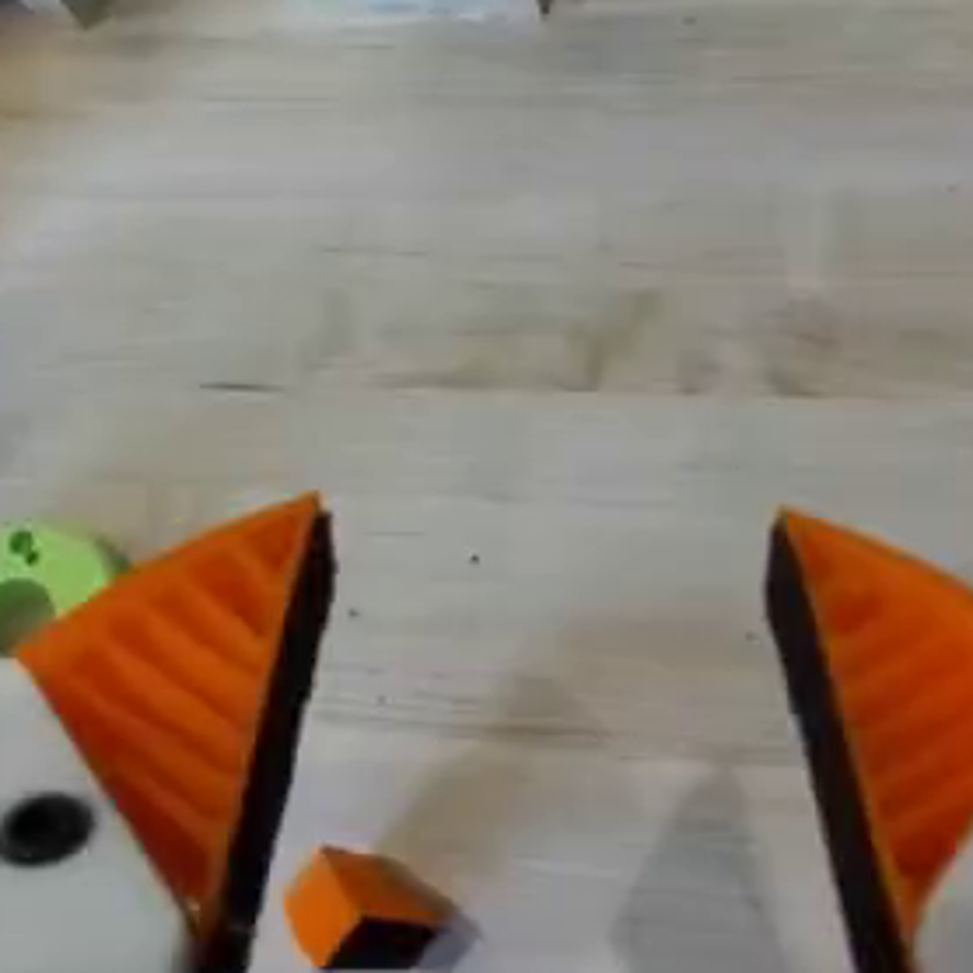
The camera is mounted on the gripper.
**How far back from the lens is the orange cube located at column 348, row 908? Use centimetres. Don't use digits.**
forty centimetres

